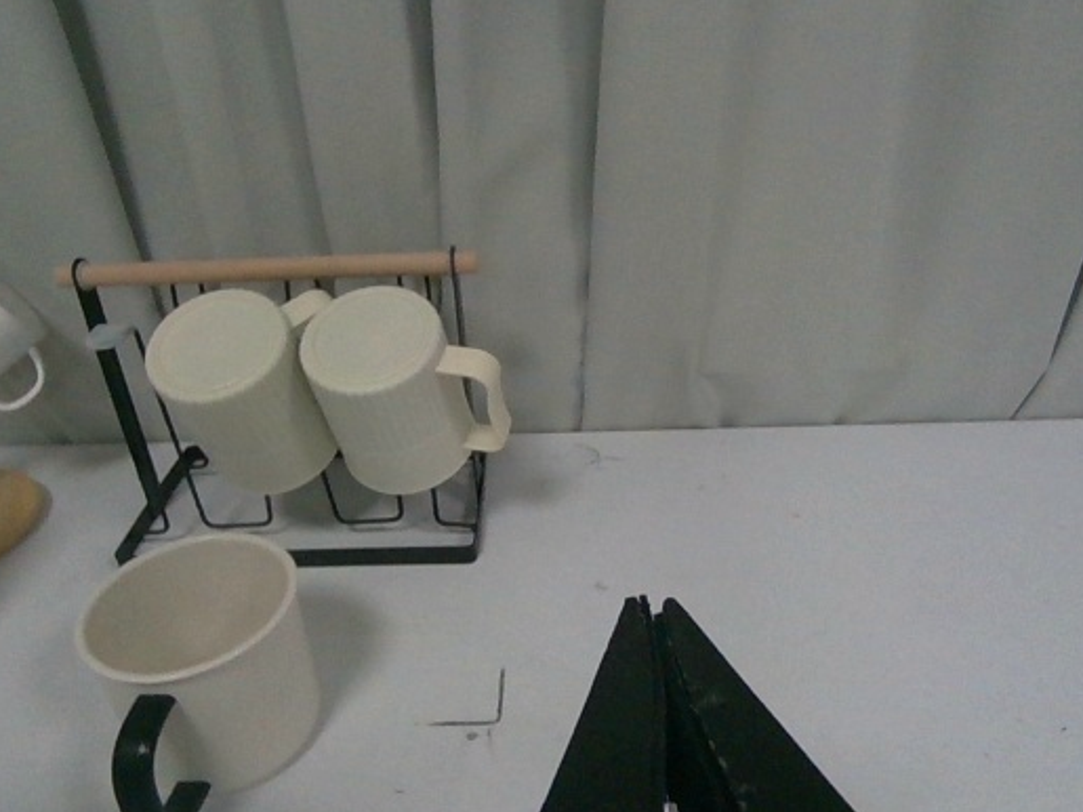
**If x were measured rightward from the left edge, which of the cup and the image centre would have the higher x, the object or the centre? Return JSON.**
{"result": "the centre"}

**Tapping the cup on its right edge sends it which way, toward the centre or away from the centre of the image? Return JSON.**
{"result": "away from the centre"}

